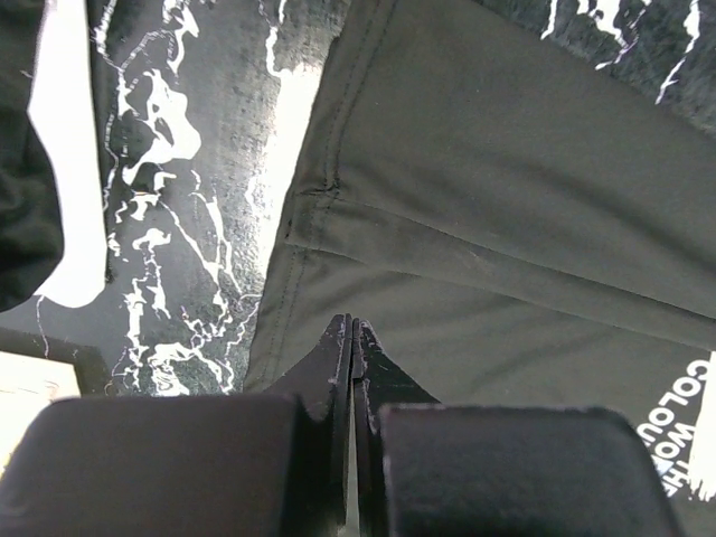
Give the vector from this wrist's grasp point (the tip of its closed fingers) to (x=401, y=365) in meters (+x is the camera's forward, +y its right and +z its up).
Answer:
(0.104, 0.026, -0.035)

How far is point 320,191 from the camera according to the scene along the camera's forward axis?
0.21 meters

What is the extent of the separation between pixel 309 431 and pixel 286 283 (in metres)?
0.20

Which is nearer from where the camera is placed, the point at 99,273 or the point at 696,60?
the point at 696,60

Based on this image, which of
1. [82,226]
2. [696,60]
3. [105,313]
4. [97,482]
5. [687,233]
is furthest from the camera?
[105,313]

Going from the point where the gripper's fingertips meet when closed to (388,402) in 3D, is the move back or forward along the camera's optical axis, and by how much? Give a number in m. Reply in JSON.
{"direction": "back", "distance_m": 0.070}

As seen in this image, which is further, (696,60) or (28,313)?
(28,313)

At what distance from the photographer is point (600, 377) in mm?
241

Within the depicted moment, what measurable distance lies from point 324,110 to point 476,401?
7.21 inches

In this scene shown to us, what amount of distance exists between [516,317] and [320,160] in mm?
129

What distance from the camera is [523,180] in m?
0.20

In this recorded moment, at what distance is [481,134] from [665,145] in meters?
0.08

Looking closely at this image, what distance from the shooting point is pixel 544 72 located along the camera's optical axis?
0.577 ft

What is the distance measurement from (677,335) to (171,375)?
0.962ft

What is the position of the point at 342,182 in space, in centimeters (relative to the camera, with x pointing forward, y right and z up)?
(20.8, -0.8, 4.3)

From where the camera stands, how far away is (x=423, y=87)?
18.4 cm

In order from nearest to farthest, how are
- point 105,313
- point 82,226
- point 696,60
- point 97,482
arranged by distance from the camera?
point 97,482, point 696,60, point 82,226, point 105,313

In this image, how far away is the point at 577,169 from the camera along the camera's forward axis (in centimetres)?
19.1

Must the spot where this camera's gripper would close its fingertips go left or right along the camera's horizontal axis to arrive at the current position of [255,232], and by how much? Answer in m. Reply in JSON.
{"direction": "left", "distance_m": 0.052}

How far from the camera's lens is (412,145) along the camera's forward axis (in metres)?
0.20

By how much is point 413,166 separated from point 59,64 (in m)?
0.16

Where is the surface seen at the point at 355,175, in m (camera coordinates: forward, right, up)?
(0.205, -0.002, 0.046)

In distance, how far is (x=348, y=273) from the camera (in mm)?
230

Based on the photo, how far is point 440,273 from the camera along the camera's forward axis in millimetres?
223

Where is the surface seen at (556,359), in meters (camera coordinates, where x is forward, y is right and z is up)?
(0.239, 0.108, -0.048)

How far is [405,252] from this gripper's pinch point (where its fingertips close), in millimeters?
81

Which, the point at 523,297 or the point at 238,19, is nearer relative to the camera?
the point at 238,19
